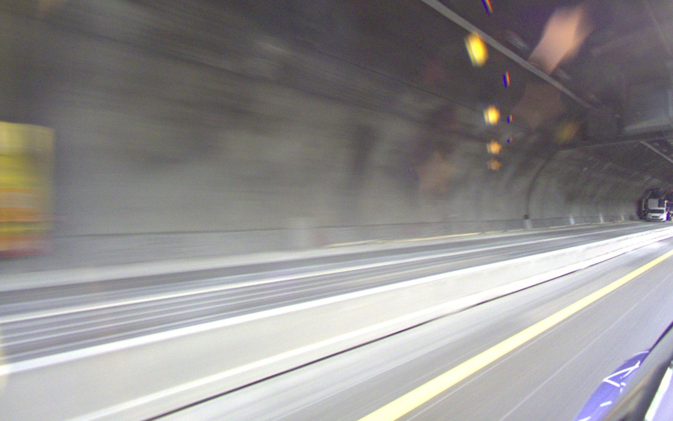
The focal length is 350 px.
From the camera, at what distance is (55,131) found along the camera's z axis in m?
7.77

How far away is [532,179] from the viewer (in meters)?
25.2

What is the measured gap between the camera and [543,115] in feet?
63.7

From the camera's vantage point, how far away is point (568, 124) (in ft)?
71.4

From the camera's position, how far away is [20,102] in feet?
23.7

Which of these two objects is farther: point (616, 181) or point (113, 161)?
point (616, 181)

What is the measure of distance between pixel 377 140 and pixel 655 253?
10187 mm

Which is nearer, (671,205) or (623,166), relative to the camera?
(623,166)

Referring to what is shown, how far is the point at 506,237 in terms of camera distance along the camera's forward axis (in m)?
18.0

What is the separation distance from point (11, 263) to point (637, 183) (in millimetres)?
57803

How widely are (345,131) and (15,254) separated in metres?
9.65

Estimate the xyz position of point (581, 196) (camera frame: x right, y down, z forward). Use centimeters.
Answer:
(2274, -127, 3317)

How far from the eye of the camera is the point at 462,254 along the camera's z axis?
11234 millimetres

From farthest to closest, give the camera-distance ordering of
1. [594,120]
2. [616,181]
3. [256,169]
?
[616,181] > [594,120] > [256,169]

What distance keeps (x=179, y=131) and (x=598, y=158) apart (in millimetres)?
33230

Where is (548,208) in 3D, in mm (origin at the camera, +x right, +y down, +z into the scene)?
(16717, -160, 28170)

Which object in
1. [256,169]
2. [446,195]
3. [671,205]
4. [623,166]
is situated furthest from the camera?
[671,205]

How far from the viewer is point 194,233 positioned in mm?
10096

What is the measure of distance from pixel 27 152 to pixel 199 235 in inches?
168

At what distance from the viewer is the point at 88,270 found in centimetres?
774

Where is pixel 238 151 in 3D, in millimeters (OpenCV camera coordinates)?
(-2979, -1720, 10666)

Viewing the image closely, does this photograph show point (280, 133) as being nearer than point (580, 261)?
No

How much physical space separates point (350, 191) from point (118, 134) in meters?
8.14
